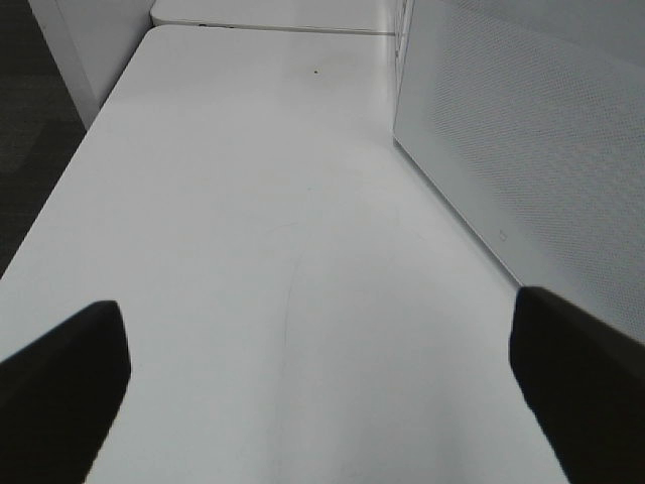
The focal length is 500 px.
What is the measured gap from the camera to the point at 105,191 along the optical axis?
0.500 m

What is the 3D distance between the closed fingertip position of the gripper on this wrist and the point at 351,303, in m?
0.298

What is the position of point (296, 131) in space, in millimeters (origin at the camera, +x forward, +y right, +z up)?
(562, -27, 100)

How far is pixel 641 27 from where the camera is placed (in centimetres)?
25.6

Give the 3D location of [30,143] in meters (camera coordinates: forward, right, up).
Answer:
(1.645, -0.949, 0.249)

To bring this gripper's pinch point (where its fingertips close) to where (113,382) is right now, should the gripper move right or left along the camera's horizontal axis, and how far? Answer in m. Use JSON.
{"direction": "left", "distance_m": 0.047}

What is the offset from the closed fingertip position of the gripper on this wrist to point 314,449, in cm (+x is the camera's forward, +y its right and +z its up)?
(22.0, -0.4, -12.4)

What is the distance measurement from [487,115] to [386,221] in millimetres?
135

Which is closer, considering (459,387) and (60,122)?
(459,387)

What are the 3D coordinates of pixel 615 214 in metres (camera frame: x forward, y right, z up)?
(0.308, 0.181, 0.003)

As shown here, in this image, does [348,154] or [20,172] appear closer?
[348,154]

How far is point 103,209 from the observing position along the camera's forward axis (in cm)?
48.4

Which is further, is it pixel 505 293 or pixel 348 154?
pixel 348 154

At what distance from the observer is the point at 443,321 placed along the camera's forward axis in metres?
0.405

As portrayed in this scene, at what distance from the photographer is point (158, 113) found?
58.2 cm

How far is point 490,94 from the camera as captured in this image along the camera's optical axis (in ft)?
1.246

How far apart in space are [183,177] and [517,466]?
385mm

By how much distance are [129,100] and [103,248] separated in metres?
0.225

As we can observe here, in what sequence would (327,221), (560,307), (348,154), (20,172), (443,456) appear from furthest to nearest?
1. (20,172)
2. (348,154)
3. (327,221)
4. (443,456)
5. (560,307)

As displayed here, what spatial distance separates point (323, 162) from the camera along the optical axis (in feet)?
1.730

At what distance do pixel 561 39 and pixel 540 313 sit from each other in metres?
0.256

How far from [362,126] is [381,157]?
55mm

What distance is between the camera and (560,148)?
0.332 meters

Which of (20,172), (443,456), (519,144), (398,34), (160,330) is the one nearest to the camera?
(443,456)

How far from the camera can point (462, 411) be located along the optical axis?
0.358 m

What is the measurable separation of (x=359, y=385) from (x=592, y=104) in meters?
0.244

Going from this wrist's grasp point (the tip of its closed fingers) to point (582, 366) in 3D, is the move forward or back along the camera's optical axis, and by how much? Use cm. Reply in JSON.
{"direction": "back", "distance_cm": 2.7}
